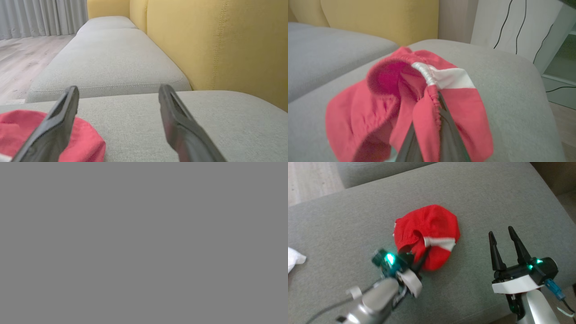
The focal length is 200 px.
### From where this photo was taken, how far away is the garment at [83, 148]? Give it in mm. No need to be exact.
approx. 242 mm

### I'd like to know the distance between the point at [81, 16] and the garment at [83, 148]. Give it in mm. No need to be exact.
approx. 3638 mm

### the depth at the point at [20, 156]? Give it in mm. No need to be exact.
approx. 67 mm

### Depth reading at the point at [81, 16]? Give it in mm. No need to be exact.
approx. 3488 mm

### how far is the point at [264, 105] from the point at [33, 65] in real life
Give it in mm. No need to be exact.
approx. 1995 mm

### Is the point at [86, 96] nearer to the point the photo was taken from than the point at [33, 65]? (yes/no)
yes

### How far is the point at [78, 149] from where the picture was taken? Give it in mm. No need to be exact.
approx. 239 mm

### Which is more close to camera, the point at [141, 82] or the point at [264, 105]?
the point at [264, 105]

